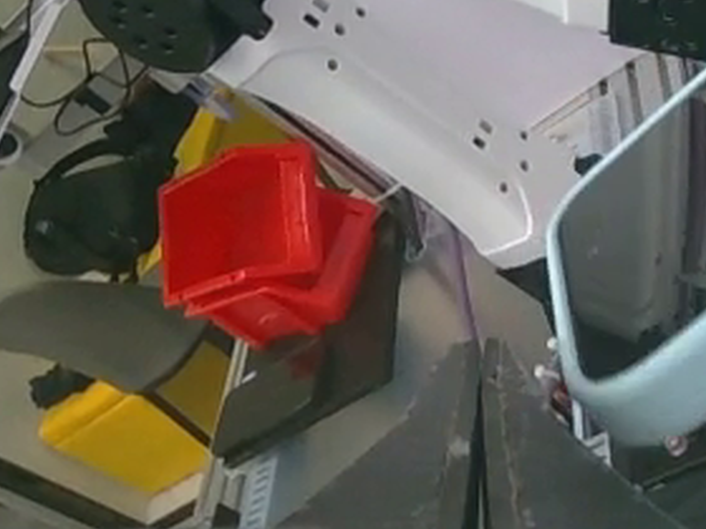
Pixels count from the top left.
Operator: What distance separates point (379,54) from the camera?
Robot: It's about 18.8 inches away.
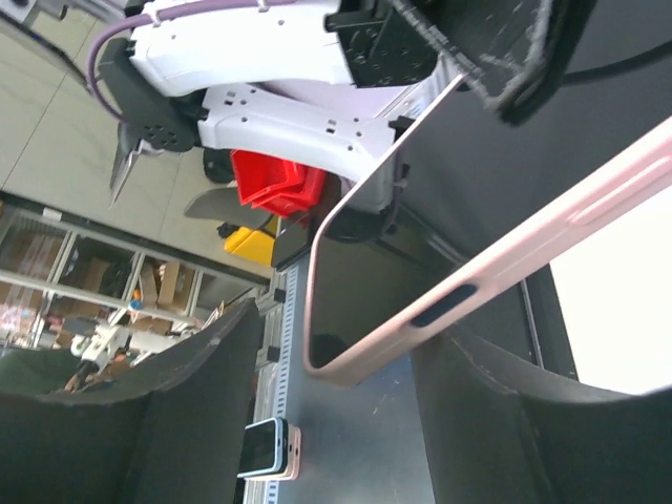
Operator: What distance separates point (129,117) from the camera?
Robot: It's about 14.2 inches away.
